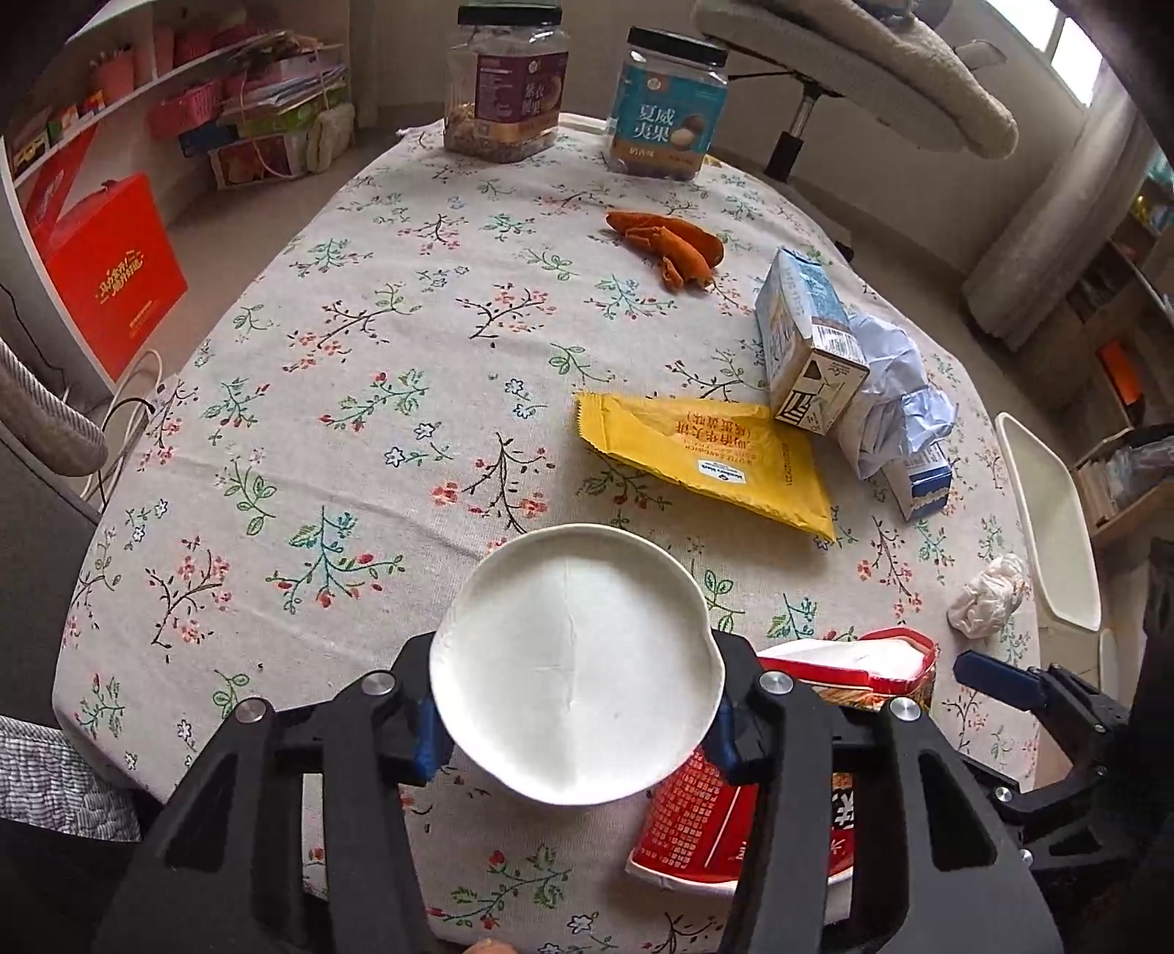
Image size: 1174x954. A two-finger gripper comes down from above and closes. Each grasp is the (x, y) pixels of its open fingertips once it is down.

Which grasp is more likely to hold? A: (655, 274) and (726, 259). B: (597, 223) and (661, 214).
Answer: A

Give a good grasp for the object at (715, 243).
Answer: [[643, 264], [732, 261]]

